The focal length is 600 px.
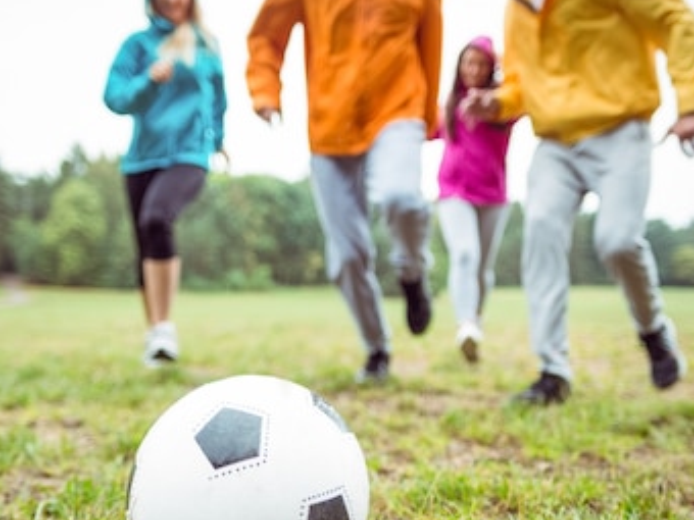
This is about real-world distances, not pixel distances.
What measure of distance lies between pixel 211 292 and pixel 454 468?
40304 millimetres

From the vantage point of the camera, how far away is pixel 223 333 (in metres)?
9.81

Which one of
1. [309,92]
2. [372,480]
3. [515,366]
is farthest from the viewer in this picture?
[515,366]

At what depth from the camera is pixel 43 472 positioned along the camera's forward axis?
2.36 meters

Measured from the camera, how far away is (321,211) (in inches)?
161

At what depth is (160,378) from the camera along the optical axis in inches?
173

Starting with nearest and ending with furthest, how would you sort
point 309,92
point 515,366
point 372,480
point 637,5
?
point 372,480, point 637,5, point 309,92, point 515,366

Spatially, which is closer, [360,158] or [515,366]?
[360,158]

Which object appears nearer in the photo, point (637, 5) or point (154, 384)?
point (637, 5)

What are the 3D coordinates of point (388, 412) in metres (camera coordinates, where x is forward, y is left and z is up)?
(3.37, -0.24, -0.88)

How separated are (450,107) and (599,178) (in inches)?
76.6

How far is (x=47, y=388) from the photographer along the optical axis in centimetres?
410

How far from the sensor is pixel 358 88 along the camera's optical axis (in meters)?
3.89

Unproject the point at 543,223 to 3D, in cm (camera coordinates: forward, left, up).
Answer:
(368, -118, 21)

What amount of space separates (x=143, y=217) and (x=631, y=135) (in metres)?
3.30

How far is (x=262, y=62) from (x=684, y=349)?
632 cm

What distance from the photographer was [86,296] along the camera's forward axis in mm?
38469

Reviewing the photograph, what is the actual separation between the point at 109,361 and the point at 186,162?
2.28 meters

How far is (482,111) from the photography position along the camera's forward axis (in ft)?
13.0

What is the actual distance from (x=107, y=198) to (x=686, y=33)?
181 feet

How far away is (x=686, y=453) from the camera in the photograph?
2.63 metres

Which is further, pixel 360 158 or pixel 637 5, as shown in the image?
pixel 360 158

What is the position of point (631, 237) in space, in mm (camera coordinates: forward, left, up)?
(3420, -1579, 112)
